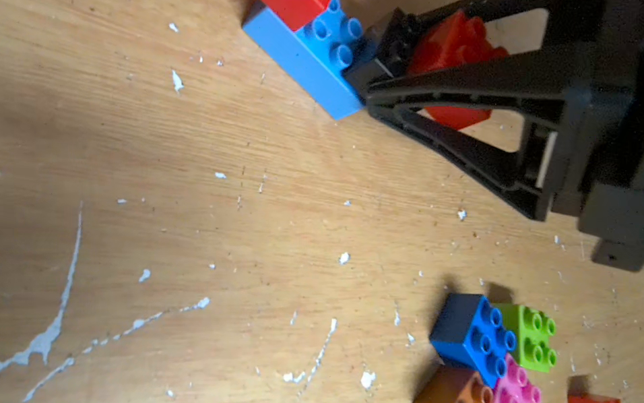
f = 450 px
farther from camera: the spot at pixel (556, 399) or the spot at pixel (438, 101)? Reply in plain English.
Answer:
Checking the spot at pixel (556, 399) against the spot at pixel (438, 101), the farther from the camera turns out to be the spot at pixel (556, 399).
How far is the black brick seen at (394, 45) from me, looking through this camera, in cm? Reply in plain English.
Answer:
The black brick seen at (394, 45) is at a depth of 20.6 cm.
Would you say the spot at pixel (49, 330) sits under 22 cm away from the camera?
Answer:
yes
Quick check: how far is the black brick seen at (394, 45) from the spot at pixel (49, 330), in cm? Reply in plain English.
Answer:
distance from the black brick seen at (394, 45) to the spot at pixel (49, 330) is roughly 17.1 cm
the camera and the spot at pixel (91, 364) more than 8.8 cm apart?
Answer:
yes
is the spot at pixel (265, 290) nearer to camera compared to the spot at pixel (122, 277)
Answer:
no
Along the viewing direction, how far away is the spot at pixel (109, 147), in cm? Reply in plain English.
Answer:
From the lens, the spot at pixel (109, 147) is about 14.9 cm away.
